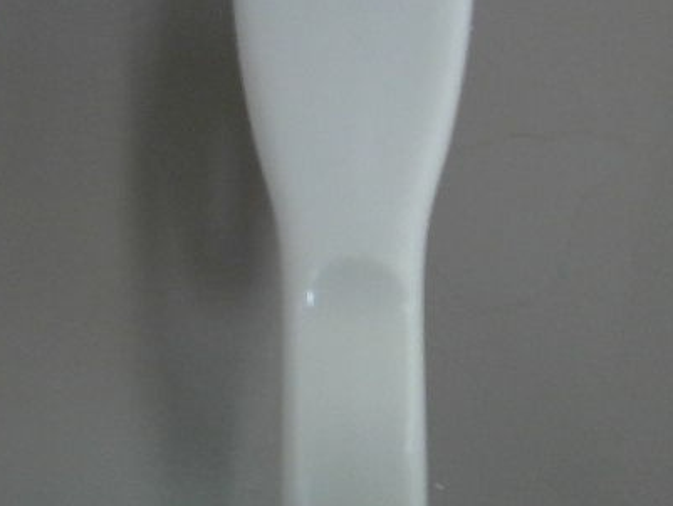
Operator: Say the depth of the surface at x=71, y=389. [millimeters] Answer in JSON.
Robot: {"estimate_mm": 291}
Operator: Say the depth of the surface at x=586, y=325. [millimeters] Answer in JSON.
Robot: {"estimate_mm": 316}
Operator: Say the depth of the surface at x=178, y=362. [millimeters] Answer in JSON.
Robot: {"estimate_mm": 295}
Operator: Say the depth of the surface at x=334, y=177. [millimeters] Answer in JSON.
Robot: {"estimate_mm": 136}
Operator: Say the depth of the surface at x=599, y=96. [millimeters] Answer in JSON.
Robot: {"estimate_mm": 298}
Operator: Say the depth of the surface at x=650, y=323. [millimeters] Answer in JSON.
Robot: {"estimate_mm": 320}
